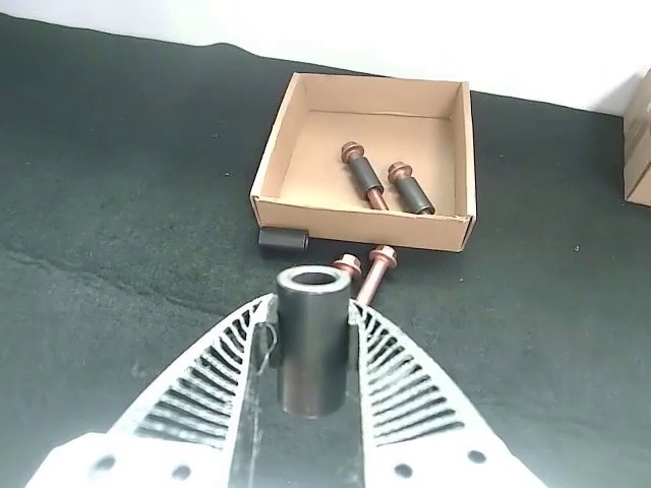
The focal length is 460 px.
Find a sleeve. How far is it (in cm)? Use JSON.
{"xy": [312, 355], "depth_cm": 12.4}
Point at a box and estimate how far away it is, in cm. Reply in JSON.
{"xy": [326, 154], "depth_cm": 42.0}
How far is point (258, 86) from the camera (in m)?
0.48
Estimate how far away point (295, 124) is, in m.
0.42
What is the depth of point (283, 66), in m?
0.49
